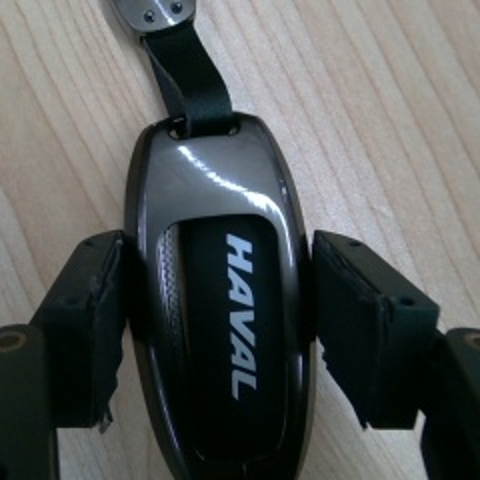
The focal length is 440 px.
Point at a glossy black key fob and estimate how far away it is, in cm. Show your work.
Location: (221, 325)
Opposite edges: (133, 306), (301, 294)
Span in the image = √((301 − 133)² + (306 − 294)²) = 168 px
True span ≈ 3.2 cm
Distance from the camera = focal length × true span ÷ span in the image = 440 × 3.2 ÷ 168 = 8.4 cm
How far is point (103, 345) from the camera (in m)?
0.073
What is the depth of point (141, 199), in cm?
8.1
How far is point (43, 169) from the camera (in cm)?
11.0
